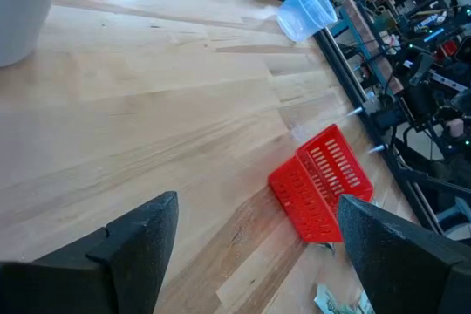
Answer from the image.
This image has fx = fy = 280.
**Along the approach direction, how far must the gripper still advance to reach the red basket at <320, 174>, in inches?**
Roughly 11.4 inches ahead of the tips.

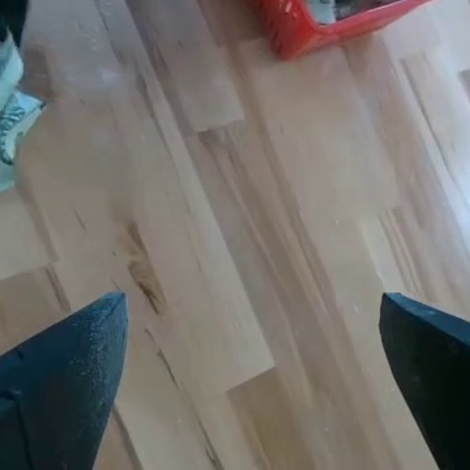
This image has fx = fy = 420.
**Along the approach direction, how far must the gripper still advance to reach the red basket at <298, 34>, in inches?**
Roughly 6.7 inches ahead of the tips.

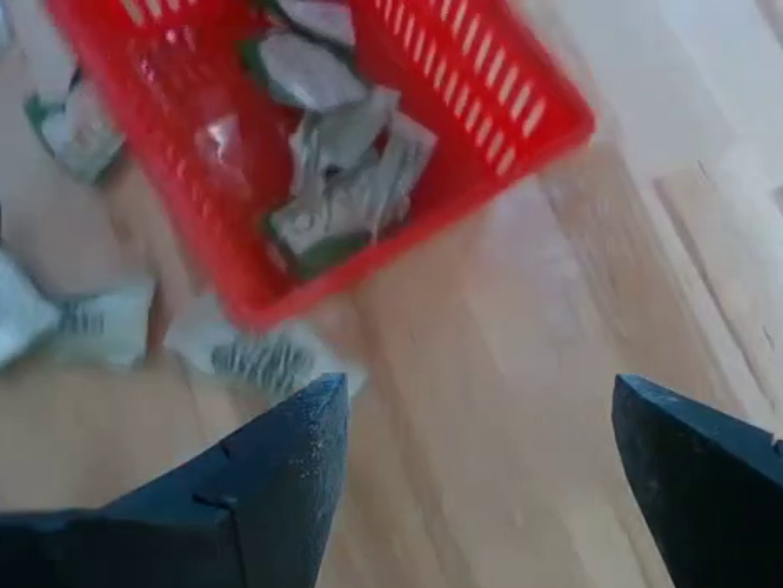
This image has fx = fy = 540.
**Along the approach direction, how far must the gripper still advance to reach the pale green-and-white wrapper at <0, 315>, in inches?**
Roughly 2.2 inches ahead of the tips.

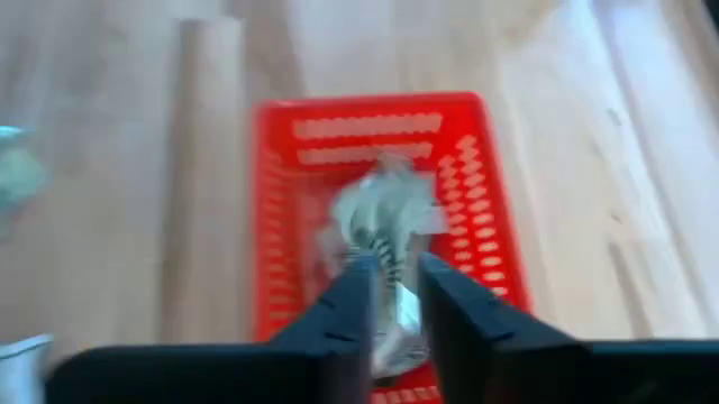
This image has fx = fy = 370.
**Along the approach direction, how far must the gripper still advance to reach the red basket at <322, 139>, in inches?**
Roughly 4.0 inches ahead of the tips.

